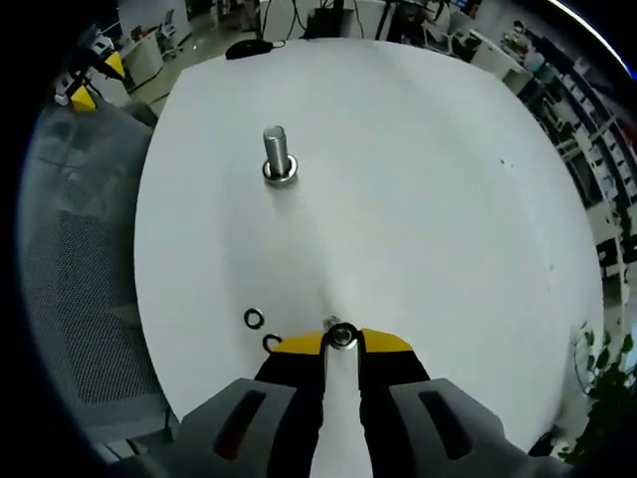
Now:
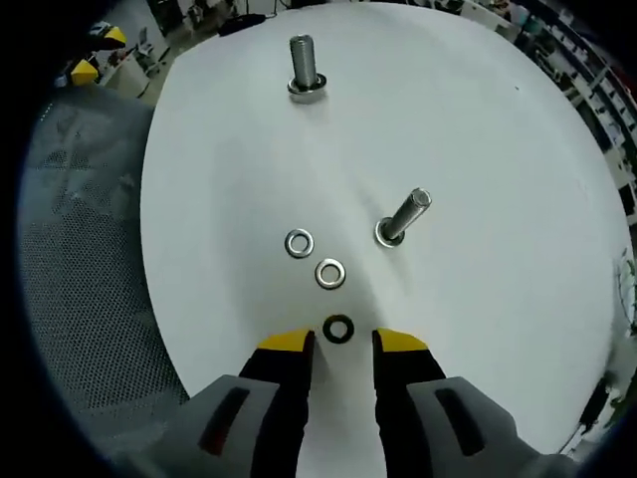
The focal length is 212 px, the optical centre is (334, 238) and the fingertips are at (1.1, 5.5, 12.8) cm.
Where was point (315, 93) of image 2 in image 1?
[285, 180]
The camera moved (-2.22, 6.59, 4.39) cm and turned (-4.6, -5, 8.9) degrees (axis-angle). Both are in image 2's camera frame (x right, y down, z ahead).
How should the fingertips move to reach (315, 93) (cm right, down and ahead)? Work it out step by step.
In image 1: (285, 180)
Lens distortion: too large to triangulate
Estimated depth ≈ 15.8 cm
Right of the camera ≈ -1.8 cm
Down from the camera ≈ -13.2 cm
Offset = (right, down, depth) - fingertips = (-1.8, -13.2, 15.8) - (1.1, 5.5, 12.8) = (-2.9, -18.7, 3.0) cm
Would the fingertips close on that exact spot? no
